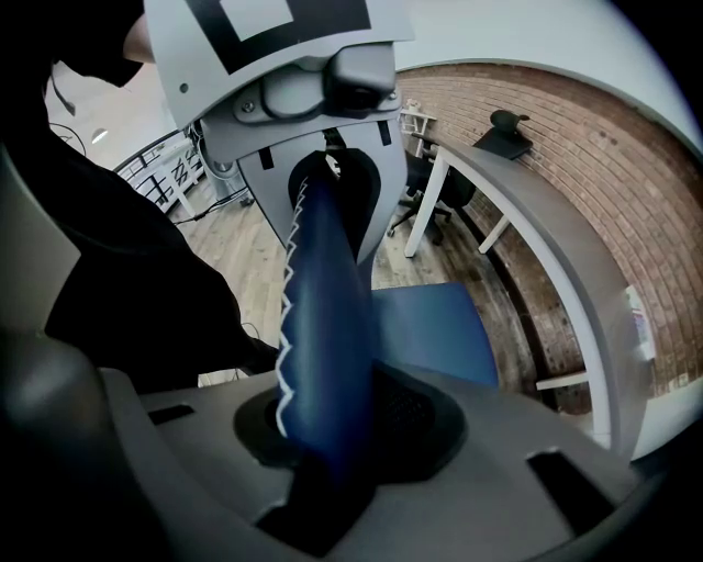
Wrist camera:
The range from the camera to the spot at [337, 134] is 2.9 inches.
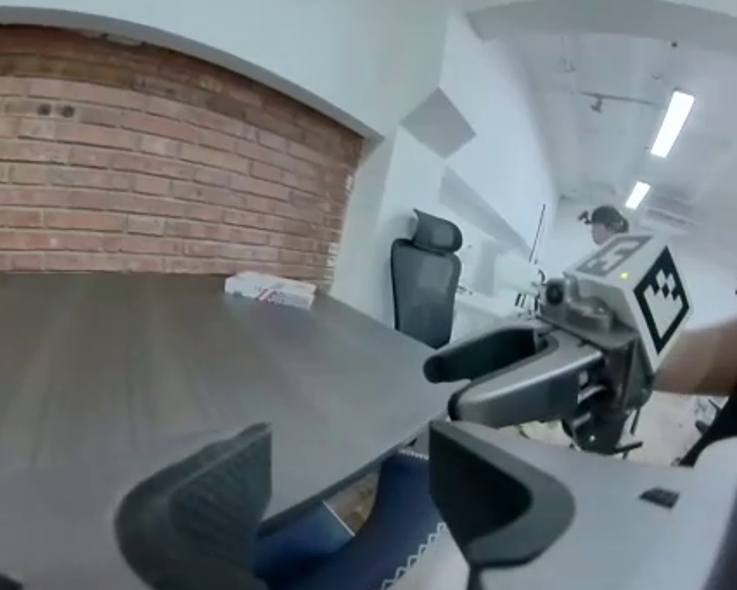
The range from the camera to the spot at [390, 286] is 46.7 inches.
